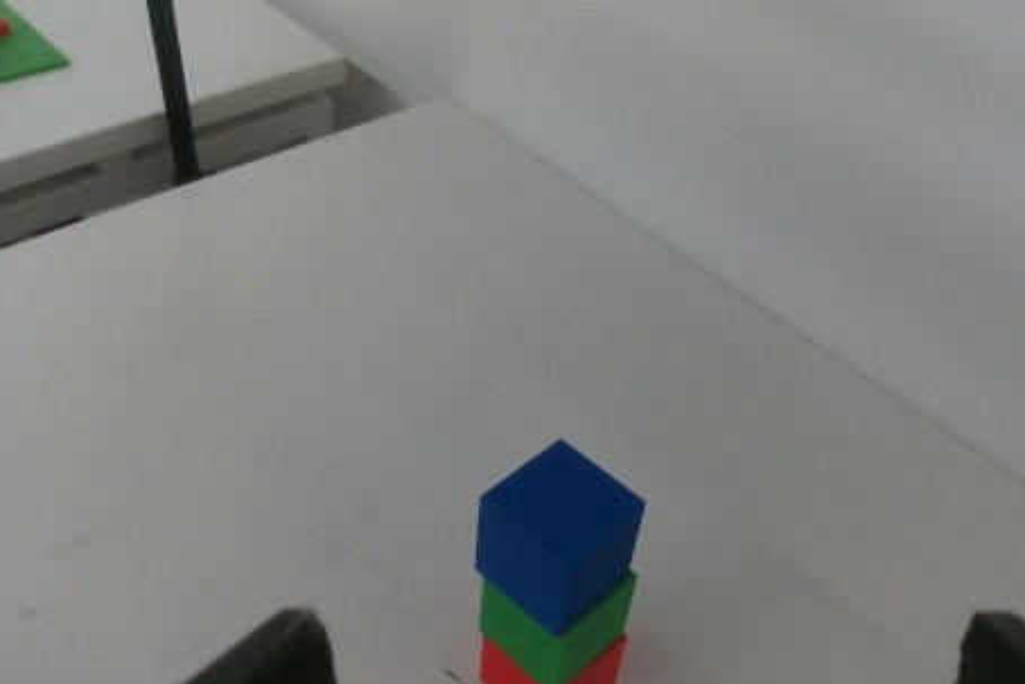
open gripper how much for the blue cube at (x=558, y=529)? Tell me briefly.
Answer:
In reality, the blue cube at (x=558, y=529) is 2.6 in wide.
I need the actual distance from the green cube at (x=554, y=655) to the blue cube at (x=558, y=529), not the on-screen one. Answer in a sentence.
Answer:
Taking depth into account, the green cube at (x=554, y=655) and the blue cube at (x=558, y=529) are 2.7 in apart.
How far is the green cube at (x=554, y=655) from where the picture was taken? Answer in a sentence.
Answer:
The green cube at (x=554, y=655) lies at roughly 17.4 in from the camera.
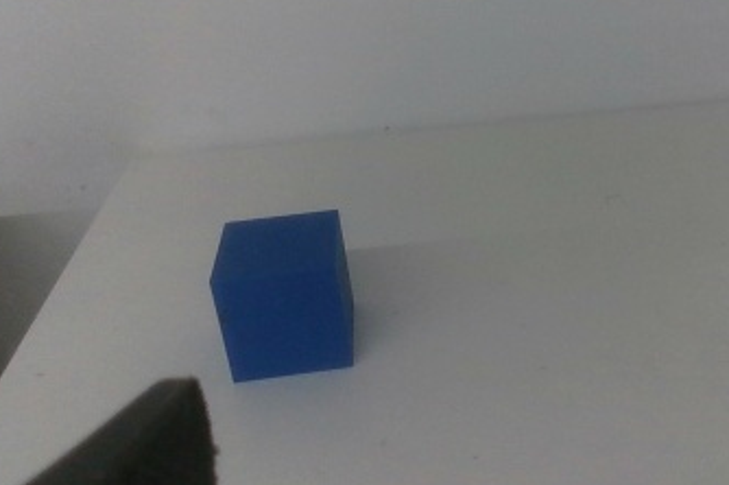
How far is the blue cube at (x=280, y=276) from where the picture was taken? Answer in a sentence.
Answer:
The blue cube at (x=280, y=276) lies at roughly 15.6 in from the camera.
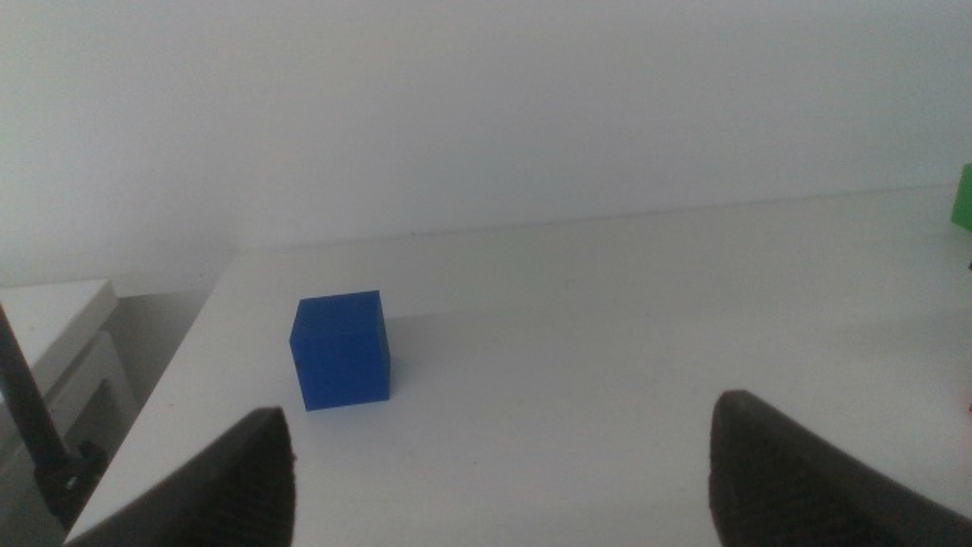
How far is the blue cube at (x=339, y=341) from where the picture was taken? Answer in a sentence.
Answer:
The blue cube at (x=339, y=341) lies at roughly 15.7 in from the camera.
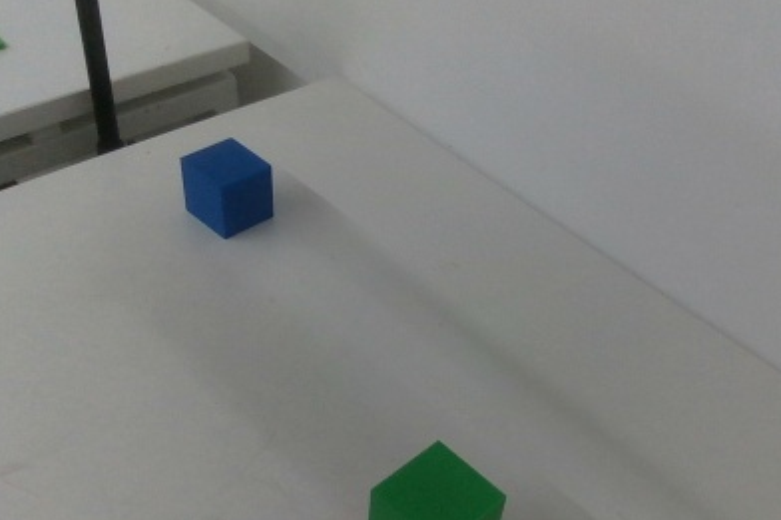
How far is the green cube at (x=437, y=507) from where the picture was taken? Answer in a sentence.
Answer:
The green cube at (x=437, y=507) lies at roughly 17.5 in from the camera.
